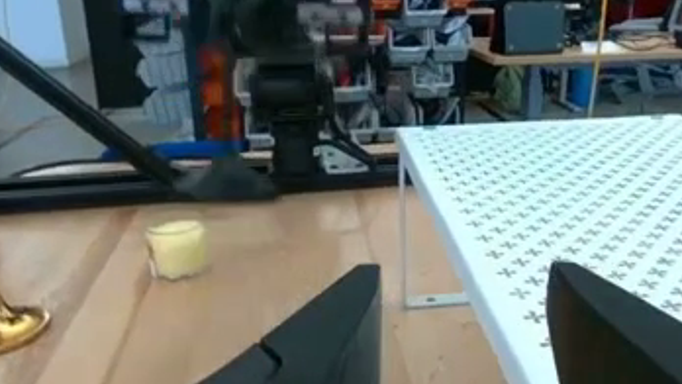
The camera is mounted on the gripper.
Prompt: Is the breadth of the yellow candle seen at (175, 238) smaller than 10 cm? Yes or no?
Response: Yes

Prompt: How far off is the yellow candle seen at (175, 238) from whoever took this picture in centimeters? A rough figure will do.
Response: 53 cm

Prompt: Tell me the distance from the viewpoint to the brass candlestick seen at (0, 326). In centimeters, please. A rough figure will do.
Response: 45 cm

